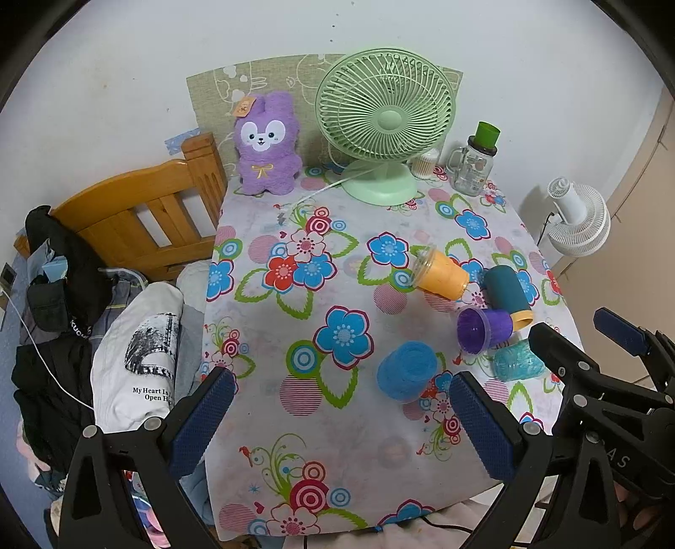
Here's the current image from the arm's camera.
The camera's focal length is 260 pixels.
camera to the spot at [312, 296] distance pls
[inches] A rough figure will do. 16 in.
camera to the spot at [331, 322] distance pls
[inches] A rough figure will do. 15 in.
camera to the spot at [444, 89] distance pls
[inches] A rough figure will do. 11 in.
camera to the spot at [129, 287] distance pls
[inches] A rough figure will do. 26 in.
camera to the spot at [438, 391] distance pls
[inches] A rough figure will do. 13 in.
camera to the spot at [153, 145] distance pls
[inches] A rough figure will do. 17 in.
